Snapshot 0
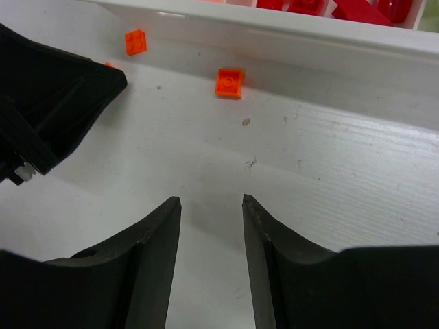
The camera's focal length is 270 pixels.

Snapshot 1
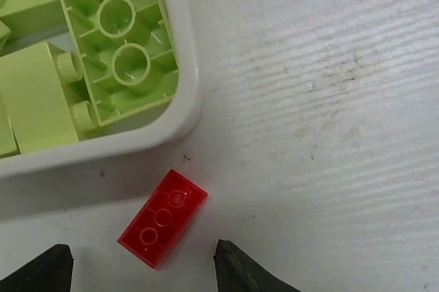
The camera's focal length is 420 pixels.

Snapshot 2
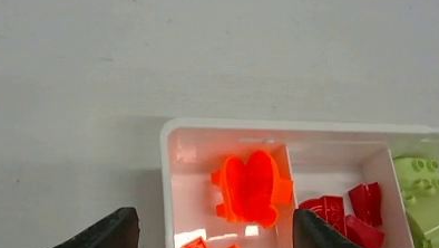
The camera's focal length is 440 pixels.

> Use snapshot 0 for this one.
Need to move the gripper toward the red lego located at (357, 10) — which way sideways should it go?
right
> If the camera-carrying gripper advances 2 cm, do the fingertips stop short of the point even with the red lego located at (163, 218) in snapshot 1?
nope
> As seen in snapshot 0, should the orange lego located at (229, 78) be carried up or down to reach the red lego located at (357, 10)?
up
